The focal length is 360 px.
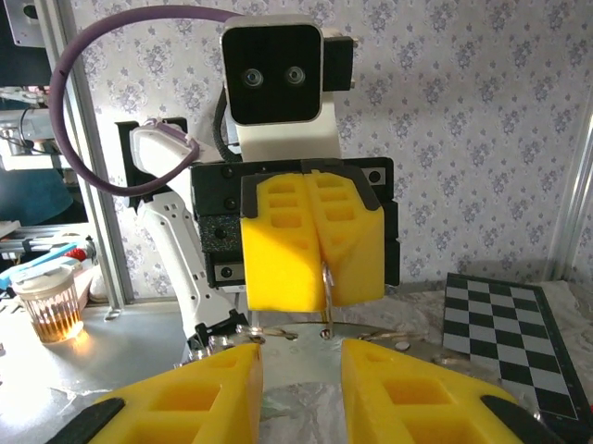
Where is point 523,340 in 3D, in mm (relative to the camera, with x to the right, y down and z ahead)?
(366, 192, 579)

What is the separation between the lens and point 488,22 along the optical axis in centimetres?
67.3

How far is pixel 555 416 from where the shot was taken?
17.60 inches

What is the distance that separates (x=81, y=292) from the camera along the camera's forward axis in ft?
2.498

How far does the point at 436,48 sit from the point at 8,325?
1005mm

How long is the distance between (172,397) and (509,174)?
2.872 ft

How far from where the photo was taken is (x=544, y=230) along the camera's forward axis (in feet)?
2.771

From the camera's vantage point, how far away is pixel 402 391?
0.237ft

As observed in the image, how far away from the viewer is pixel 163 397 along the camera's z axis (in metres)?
0.068

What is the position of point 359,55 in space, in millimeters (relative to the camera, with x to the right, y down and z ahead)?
(116, -312, 673)

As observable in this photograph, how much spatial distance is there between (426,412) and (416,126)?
0.739 meters

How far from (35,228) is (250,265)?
1.338m

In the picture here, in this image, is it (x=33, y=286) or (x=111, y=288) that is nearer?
(x=33, y=286)

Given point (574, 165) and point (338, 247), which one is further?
point (574, 165)

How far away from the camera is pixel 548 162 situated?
783 mm

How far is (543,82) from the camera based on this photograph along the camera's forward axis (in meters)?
0.722

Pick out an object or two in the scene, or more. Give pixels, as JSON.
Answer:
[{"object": "keyring", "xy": [328, 301]}]
